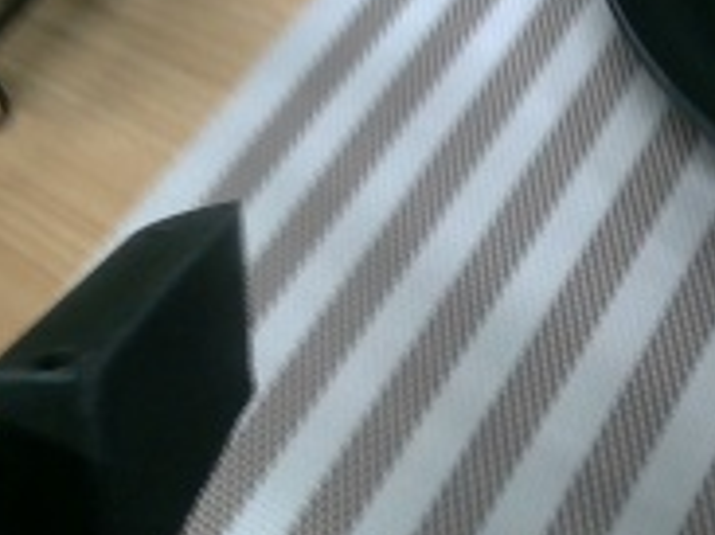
Find the difference in distance from the camera, the point at column 298, row 458 versus the point at column 158, row 447.
[a] 0.051 m
[b] 0.108 m
[c] 0.035 m
[d] 0.074 m
[b] 0.108 m
Find the difference in distance from the camera, the point at column 228, row 478 versus the point at column 95, row 365.
[a] 0.119 m
[b] 0.261 m
[a] 0.119 m
How much distance separates the camera from the point at column 490, row 119?
[a] 0.403 m
[b] 0.213 m
[b] 0.213 m
